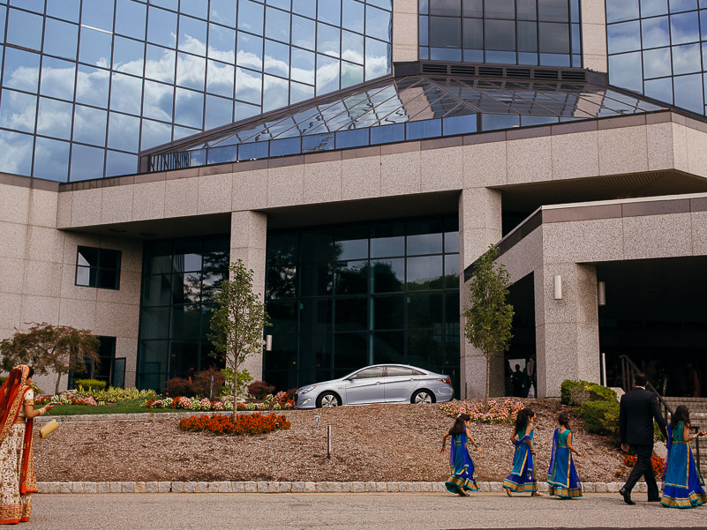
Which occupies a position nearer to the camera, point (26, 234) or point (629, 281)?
point (629, 281)

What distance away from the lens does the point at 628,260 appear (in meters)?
18.9

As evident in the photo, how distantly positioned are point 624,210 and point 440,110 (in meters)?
11.8

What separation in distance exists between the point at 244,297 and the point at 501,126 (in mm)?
11589

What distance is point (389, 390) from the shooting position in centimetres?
2270

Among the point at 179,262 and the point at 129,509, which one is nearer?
the point at 129,509

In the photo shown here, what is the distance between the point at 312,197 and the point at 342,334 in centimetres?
572

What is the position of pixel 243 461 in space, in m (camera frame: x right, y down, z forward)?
(-2.02, 3.61, 15.17)

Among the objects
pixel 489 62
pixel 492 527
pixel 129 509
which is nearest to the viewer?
pixel 492 527

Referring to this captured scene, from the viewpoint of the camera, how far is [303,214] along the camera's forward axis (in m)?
31.3

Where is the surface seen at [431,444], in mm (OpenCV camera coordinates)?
(1549, 3572, 16443)

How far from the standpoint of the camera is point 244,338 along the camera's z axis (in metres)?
20.3

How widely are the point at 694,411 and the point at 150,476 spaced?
11.9m

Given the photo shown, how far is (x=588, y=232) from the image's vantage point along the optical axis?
63.9 feet

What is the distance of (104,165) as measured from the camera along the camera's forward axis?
1405 inches

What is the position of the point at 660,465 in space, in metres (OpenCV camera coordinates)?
(5.55, 3.62, 14.82)

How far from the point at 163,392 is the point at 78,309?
4836 mm

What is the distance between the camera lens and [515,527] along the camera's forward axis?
856 cm

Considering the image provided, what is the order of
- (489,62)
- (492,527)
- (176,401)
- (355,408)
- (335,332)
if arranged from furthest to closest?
(489,62) → (335,332) → (176,401) → (355,408) → (492,527)

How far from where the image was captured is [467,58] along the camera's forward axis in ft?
128

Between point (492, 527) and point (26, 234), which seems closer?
point (492, 527)

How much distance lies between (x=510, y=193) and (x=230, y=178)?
1038 centimetres

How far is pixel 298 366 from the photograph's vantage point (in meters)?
32.5
